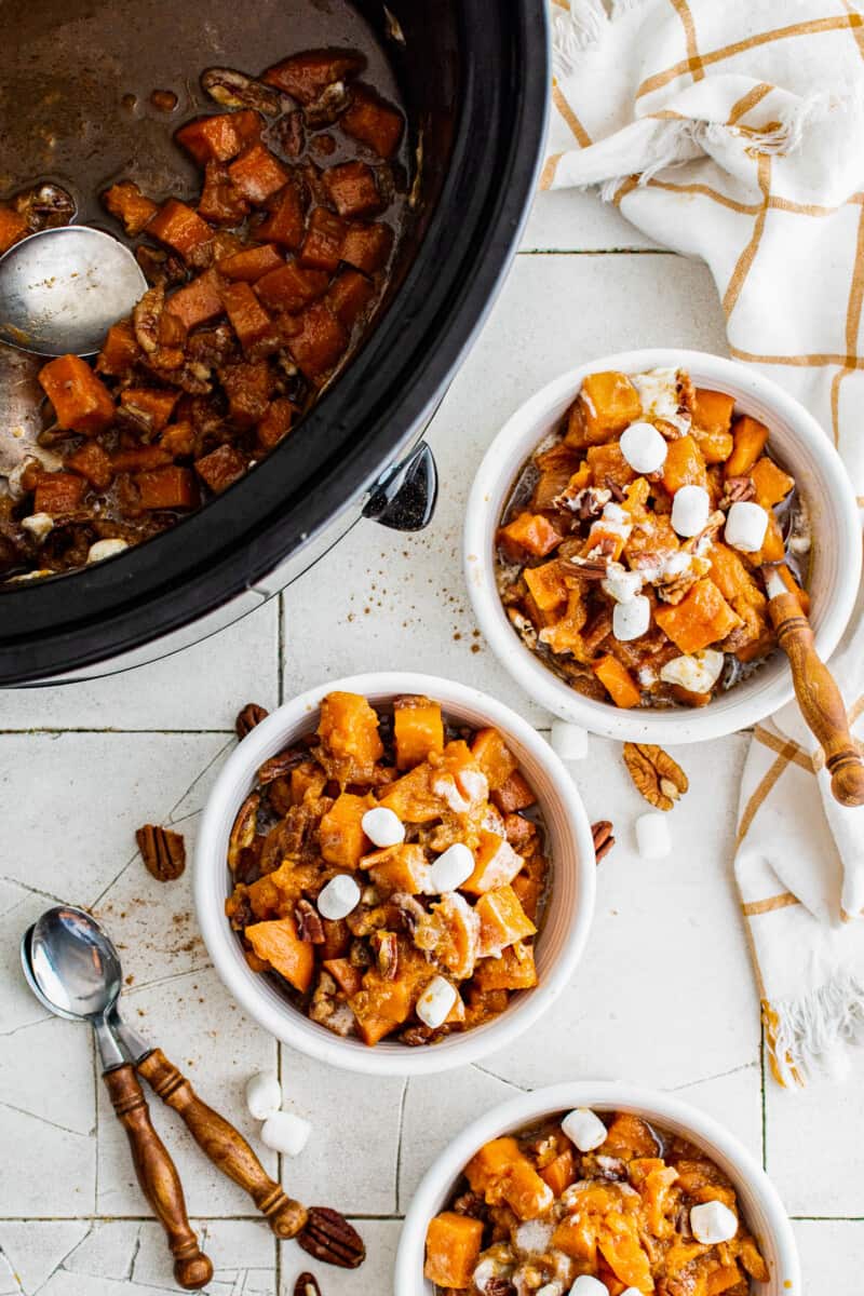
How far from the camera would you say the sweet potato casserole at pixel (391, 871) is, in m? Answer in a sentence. The depth of the sweet potato casserole at pixel (391, 871) is 0.572 meters.
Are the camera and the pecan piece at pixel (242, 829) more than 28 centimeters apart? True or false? true
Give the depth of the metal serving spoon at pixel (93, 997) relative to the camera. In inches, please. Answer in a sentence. The metal serving spoon at pixel (93, 997) appears at a camera distance of 24.2 inches.
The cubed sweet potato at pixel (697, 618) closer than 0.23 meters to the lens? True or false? false
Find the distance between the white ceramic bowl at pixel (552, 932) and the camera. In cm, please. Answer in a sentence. Measured from the camera, the white ceramic bowl at pixel (552, 932) is 59.8 centimeters away.
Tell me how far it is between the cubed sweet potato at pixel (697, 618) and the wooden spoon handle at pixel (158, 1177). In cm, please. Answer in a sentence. The direct distance between the cubed sweet potato at pixel (697, 618) and the wooden spoon handle at pixel (158, 1177) works out to 25.2 centimeters.
